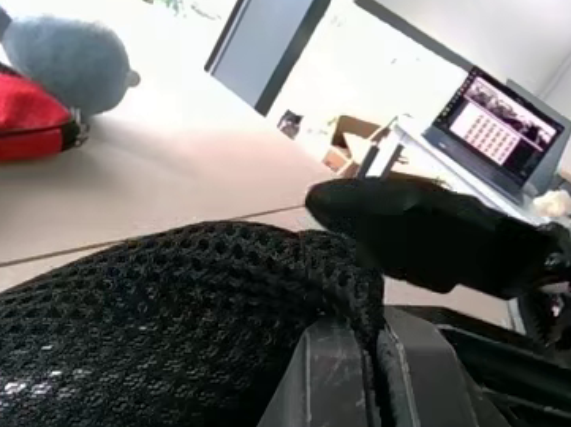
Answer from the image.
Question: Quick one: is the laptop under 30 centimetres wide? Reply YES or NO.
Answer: YES

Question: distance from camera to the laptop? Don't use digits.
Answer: One hundred eight centimetres

